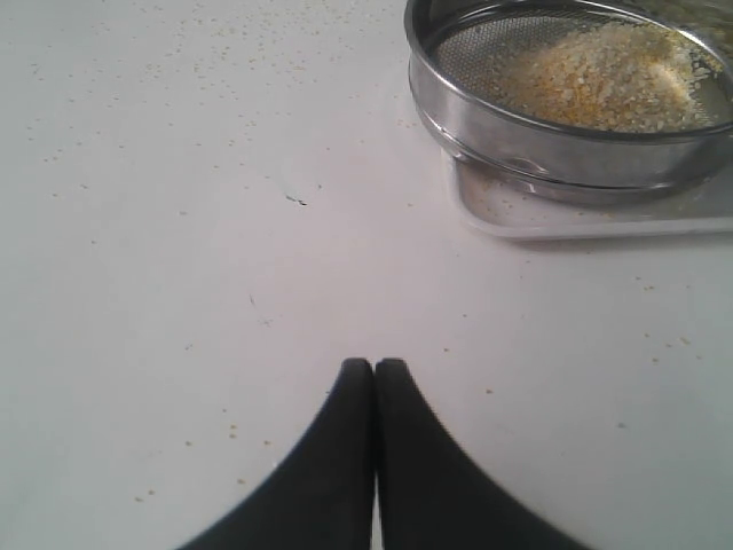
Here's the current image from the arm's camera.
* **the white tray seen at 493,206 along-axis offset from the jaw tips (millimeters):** 195
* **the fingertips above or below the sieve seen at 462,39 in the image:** below
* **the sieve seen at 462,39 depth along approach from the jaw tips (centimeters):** 30.8
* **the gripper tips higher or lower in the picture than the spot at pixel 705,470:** higher
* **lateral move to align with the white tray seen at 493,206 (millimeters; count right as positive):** +68
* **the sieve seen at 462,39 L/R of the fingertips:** right
